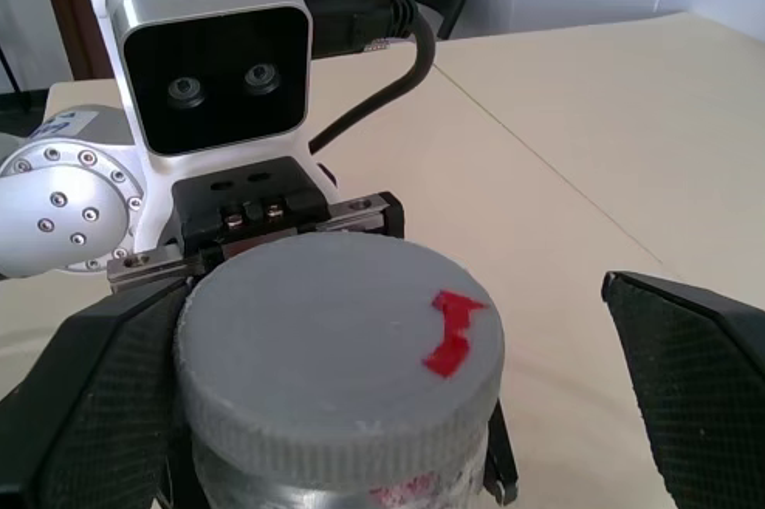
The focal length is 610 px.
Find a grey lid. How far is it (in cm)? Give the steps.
Position in the image: (335, 358)
Opposite edges: (177, 360), (502, 360)
Apparent size = 502 - 177 = 325 px
Physical size ≈ 4.3 cm
Distance = focal length * physical size / apparent size = 610 * 4.3 / 325 = 8.1 cm
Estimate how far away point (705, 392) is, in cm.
7.5
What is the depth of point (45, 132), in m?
0.227
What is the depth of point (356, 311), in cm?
8.8
